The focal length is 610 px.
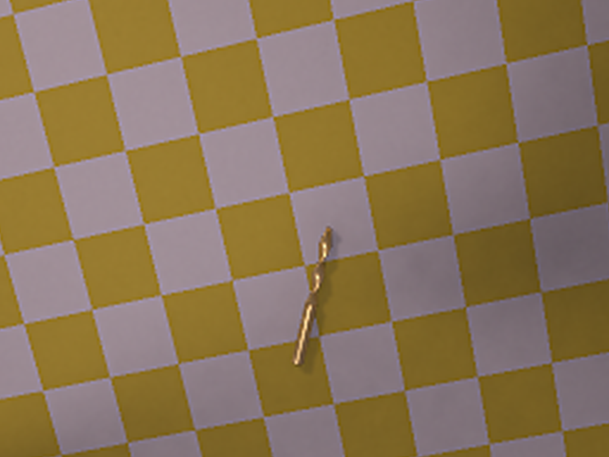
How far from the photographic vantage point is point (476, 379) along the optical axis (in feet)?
1.224

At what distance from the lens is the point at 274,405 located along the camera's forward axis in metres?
0.371

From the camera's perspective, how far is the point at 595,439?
0.379 meters

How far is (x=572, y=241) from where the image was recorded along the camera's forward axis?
1.200ft

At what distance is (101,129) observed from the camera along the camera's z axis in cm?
35.1

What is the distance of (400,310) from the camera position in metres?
0.367

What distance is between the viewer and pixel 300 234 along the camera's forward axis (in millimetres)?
361

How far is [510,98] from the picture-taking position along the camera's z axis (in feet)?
1.168
